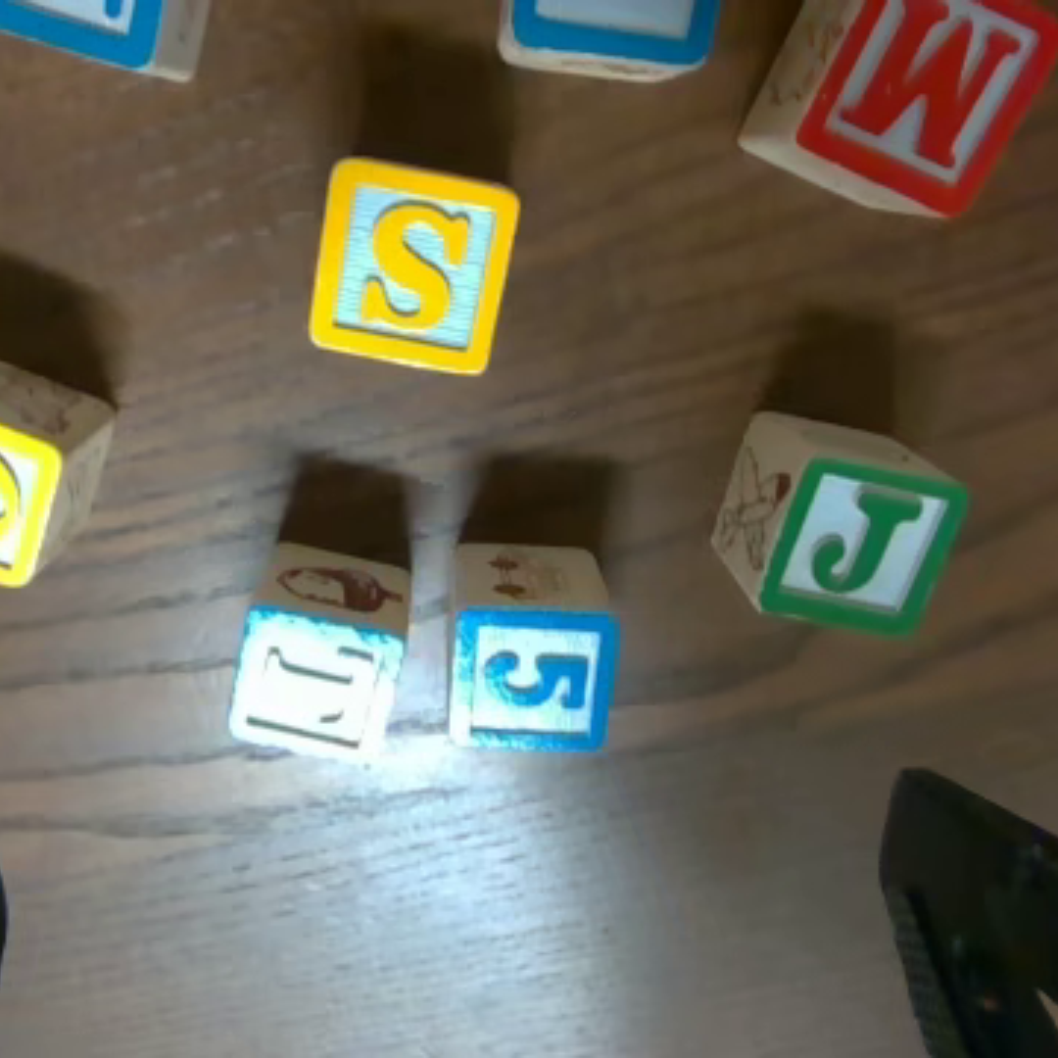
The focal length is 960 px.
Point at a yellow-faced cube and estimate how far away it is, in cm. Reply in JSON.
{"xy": [415, 224], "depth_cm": 14.9}
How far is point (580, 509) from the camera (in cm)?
19.8
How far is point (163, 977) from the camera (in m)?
0.25
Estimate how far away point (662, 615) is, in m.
0.21
